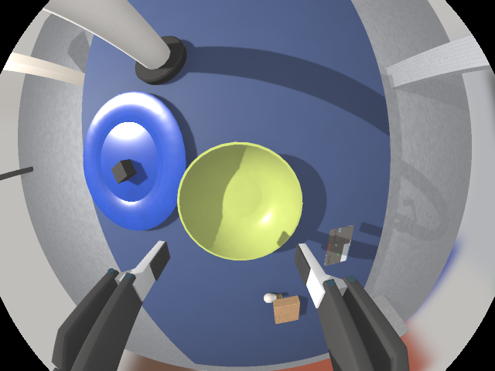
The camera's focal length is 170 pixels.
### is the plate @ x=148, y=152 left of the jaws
Yes

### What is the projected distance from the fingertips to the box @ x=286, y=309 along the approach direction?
10.9 cm

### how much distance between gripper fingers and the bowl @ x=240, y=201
13.5 cm

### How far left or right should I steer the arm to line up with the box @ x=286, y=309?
9.9 cm to the right

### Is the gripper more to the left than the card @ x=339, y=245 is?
Yes

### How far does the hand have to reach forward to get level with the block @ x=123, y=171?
11.1 cm

